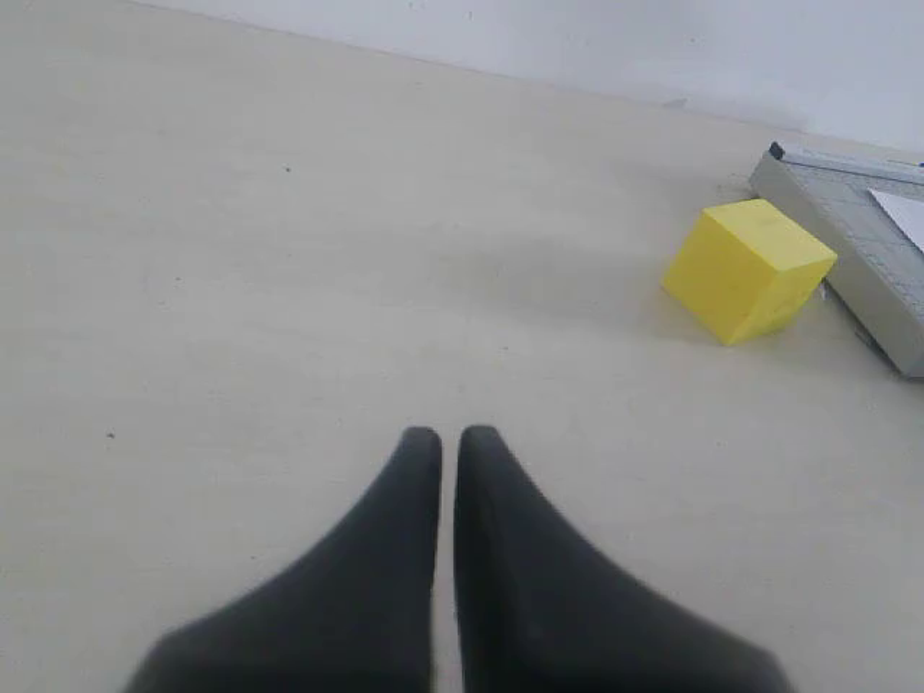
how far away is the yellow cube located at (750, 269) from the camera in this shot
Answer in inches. 15.8 inches.
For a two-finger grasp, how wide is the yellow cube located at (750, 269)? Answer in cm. 8.4 centimetres.
